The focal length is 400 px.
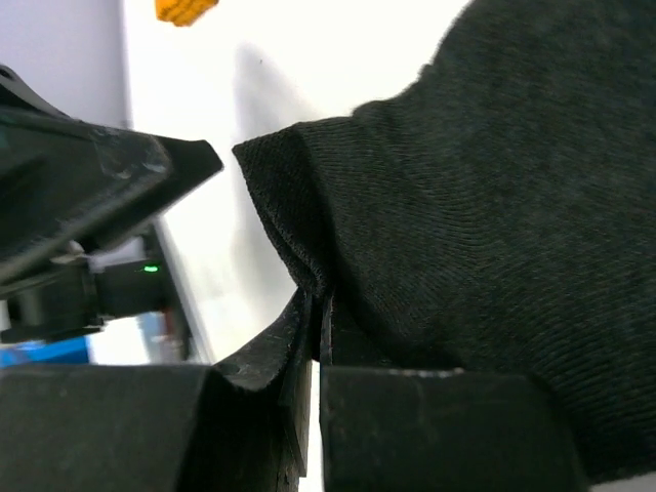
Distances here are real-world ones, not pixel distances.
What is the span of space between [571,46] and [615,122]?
0.62 inches

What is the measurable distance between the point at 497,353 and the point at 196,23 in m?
0.268

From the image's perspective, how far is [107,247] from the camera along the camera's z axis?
7.15 inches

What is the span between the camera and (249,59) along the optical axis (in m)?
0.193

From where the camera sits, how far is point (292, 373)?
0.073 m

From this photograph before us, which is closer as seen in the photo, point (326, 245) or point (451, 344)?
point (451, 344)

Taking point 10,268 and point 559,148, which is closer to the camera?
point 559,148

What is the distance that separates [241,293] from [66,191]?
148 mm

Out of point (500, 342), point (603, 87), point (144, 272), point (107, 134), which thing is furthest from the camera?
point (144, 272)

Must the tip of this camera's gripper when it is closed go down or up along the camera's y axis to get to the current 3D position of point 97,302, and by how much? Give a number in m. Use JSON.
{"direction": "down", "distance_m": 0.043}

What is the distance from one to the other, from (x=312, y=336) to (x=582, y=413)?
5.7cm

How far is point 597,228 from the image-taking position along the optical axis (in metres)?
0.069

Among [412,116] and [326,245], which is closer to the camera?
[412,116]

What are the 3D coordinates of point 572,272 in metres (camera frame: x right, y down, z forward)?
(0.043, 0.005, 0.073)

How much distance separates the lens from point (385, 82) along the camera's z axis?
0.115 meters

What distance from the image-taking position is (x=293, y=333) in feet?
0.314

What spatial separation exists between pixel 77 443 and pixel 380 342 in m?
0.095

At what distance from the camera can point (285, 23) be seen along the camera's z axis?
6.23 inches

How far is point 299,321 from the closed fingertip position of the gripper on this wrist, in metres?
0.045

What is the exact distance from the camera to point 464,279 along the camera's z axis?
0.091 meters

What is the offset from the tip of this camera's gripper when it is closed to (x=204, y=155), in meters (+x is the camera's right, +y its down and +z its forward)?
(-0.050, -0.056, 0.020)

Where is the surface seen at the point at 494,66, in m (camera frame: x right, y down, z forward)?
(0.032, -0.036, 0.081)

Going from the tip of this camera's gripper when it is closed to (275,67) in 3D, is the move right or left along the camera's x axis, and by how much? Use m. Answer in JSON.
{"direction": "left", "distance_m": 0.021}

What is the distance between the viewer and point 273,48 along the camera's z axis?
171 millimetres

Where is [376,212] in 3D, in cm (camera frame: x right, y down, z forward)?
(1.1, -0.9, 11.3)

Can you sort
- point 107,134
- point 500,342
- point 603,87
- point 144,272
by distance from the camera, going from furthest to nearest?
point 144,272, point 107,134, point 500,342, point 603,87
